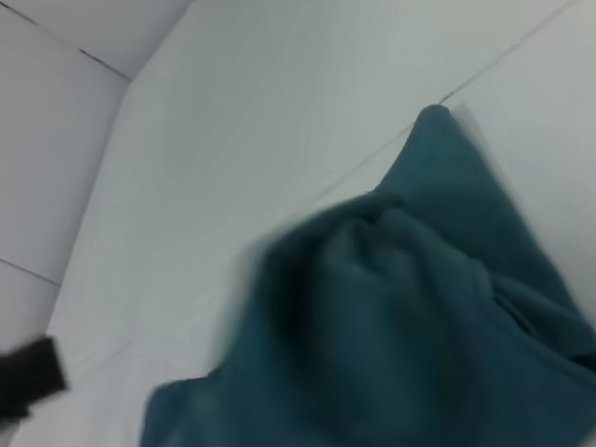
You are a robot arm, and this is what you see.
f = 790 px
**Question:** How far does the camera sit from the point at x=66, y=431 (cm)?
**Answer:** 75.0 cm.

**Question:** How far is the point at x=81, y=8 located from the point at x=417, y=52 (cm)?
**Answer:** 81.3 cm.

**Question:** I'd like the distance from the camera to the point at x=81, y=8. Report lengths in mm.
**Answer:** 1180 mm.

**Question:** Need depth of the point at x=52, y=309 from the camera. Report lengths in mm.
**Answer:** 1058 mm.

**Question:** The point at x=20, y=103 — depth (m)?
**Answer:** 1.155 m.

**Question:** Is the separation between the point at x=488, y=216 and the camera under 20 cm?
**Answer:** No.

